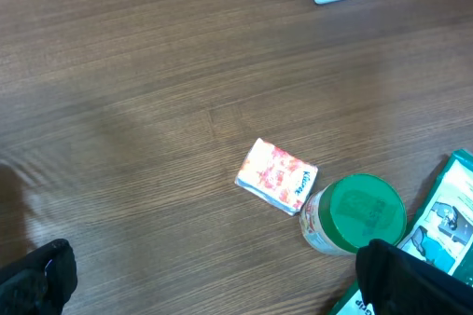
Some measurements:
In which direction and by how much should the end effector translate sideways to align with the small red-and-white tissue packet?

5.6cm right

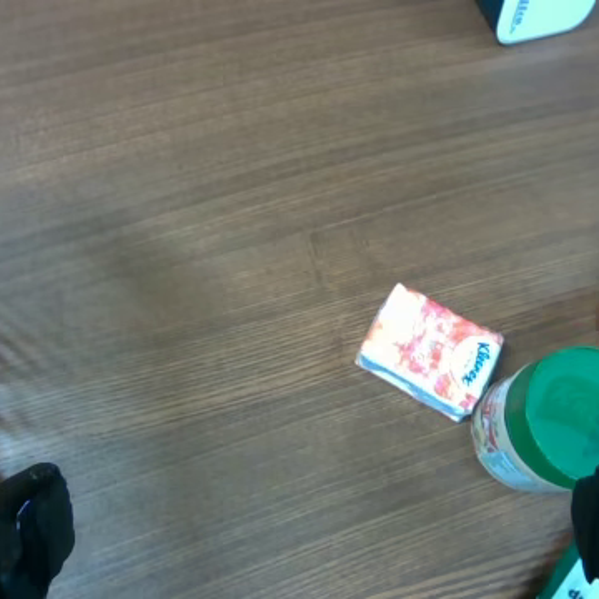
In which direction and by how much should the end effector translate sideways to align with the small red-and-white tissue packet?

5.6cm right

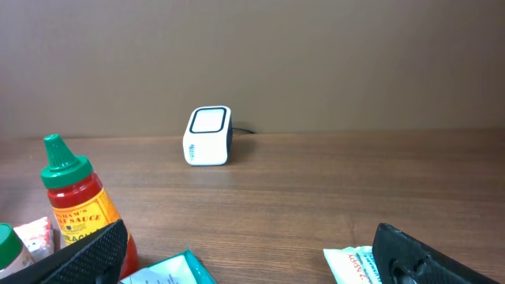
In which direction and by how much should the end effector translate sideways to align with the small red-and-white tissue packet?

29.8cm left

